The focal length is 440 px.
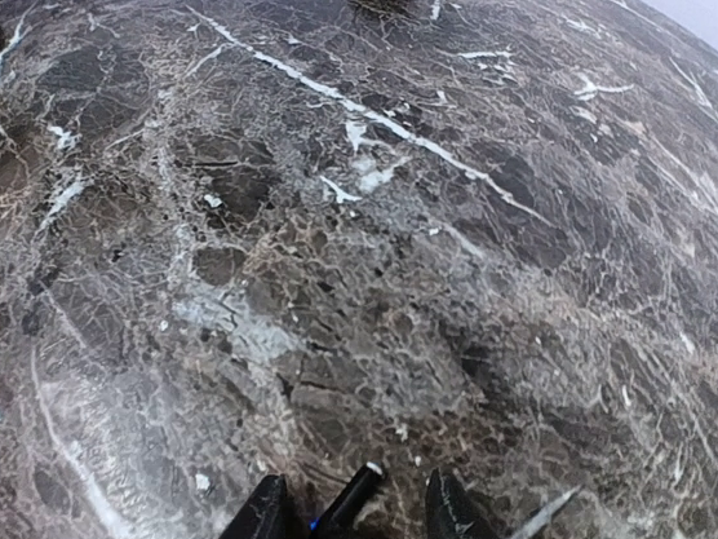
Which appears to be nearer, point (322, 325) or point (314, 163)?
point (322, 325)

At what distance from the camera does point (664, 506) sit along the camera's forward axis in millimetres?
97

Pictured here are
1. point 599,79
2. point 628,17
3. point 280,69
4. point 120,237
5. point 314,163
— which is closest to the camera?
point 120,237

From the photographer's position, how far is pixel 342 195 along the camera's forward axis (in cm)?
15.7

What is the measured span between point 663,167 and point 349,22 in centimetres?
20.3

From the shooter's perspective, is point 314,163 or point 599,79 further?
point 599,79

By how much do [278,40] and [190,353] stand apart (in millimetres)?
191

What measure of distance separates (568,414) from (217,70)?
0.218 m

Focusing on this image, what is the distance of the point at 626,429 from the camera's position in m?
0.111

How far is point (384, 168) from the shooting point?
0.167 meters

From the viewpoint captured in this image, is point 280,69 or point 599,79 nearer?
point 280,69

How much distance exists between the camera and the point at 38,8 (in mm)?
287

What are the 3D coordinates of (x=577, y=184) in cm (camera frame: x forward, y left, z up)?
(17.3, -9.5, 3.7)

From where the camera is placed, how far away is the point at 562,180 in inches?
6.84

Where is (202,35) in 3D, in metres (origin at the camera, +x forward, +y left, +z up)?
(0.232, 0.095, 0.142)

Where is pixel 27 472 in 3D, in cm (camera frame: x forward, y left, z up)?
(9.0, 9.2, -5.6)

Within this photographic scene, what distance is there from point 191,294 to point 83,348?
1.52 inches

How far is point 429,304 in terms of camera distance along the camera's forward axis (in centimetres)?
13.3

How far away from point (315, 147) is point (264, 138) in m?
0.022

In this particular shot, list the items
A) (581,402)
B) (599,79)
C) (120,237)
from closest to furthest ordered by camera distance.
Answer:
(581,402), (120,237), (599,79)

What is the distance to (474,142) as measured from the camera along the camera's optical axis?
0.599 ft

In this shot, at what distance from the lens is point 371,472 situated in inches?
3.94

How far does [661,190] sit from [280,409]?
0.196m
